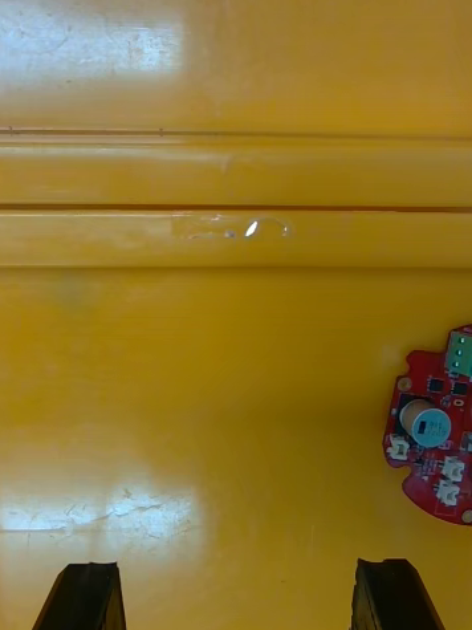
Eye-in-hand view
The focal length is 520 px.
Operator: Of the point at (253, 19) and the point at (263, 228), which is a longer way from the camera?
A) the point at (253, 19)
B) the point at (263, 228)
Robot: A)
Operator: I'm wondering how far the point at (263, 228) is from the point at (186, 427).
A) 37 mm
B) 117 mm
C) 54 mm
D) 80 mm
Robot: B)
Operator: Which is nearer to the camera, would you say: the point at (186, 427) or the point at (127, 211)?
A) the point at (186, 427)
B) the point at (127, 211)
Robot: B)
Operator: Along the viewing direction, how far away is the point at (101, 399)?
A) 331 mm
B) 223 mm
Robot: B)
